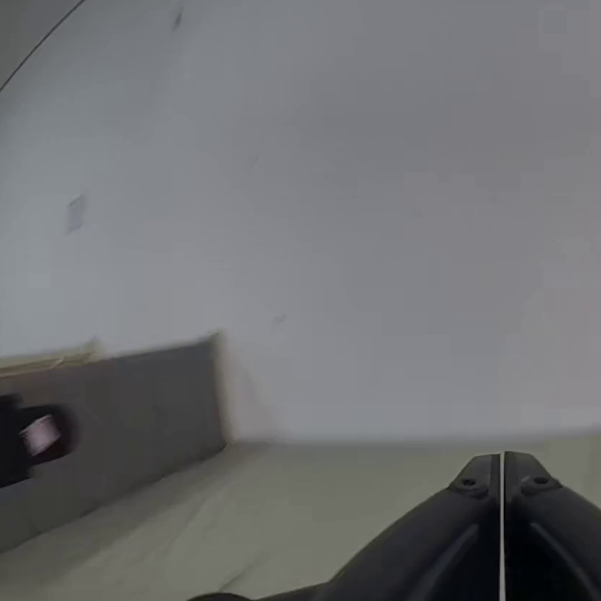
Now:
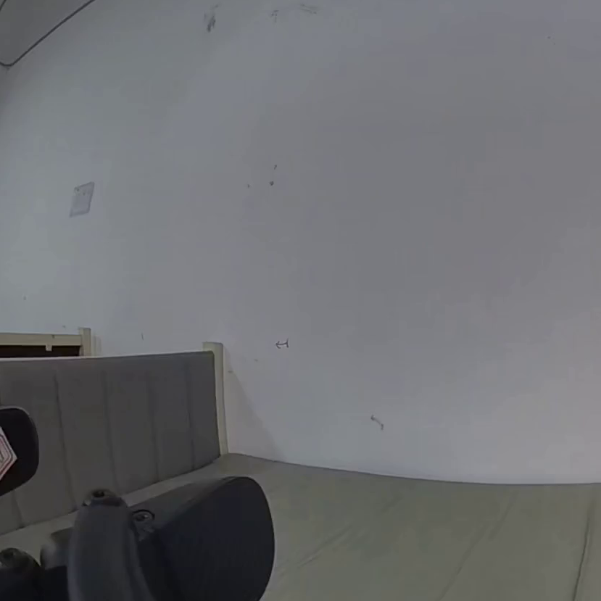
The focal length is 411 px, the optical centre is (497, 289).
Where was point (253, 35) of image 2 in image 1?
[217, 27]
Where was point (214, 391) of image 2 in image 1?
[218, 379]
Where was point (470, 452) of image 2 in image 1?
[472, 406]
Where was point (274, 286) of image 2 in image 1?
[264, 265]
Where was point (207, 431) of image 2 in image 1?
[213, 420]
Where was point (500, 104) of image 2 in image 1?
[466, 57]
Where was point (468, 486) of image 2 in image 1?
[473, 441]
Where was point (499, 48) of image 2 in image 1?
[459, 3]
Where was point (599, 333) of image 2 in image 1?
[590, 273]
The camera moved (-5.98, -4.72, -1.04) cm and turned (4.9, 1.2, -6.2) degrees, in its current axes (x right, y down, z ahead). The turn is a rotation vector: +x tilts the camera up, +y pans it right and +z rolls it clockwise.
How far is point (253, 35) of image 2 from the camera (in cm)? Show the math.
Match in image 1: (217, 27)
Lens distortion: too large to triangulate
Estimated depth: about 133.0 cm
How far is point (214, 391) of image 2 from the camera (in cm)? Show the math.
Match in image 1: (218, 379)
Lens distortion: too large to triangulate
Estimated depth: about 114.4 cm
